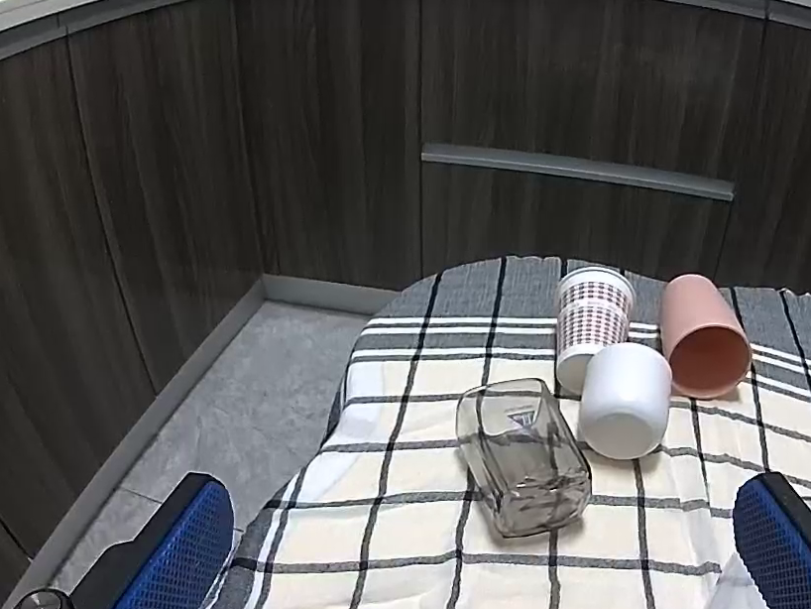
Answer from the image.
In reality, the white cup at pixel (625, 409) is 0.06 m wide.
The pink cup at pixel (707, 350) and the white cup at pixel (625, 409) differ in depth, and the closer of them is the white cup.
